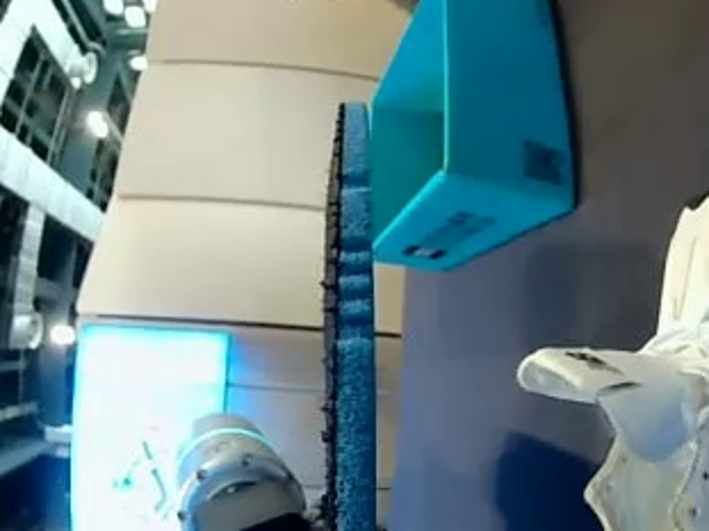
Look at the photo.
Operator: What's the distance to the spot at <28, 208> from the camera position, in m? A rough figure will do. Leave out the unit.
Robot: 4.72
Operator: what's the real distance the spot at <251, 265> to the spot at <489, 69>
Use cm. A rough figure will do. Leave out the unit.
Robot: 177
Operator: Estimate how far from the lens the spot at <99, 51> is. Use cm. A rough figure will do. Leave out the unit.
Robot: 543
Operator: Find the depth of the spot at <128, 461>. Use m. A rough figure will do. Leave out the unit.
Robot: 1.63
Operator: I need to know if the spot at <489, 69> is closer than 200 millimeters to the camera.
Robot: No.
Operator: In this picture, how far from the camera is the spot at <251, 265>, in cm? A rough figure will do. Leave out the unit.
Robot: 211
